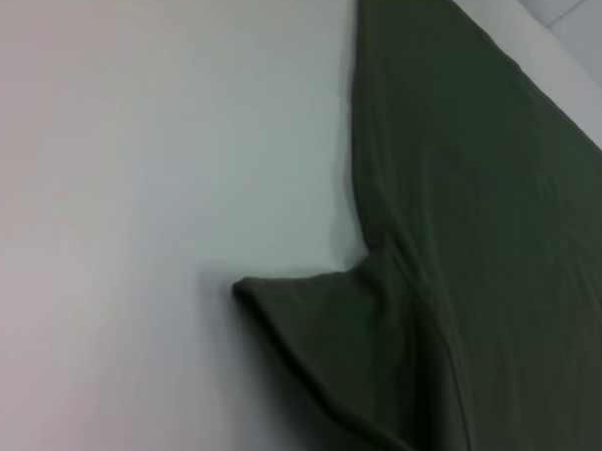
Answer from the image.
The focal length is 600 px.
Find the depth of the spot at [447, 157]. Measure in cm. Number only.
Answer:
40.4
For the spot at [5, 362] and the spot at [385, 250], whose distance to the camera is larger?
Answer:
spot at [385, 250]
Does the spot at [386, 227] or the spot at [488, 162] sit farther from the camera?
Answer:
spot at [488, 162]
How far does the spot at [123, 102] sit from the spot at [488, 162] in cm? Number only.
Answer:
30.6
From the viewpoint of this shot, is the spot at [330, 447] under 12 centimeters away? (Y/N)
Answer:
N
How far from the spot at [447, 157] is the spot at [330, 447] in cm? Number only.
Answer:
24.6
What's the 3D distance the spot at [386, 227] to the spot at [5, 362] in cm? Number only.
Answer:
19.2
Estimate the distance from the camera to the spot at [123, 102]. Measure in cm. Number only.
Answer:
22.4
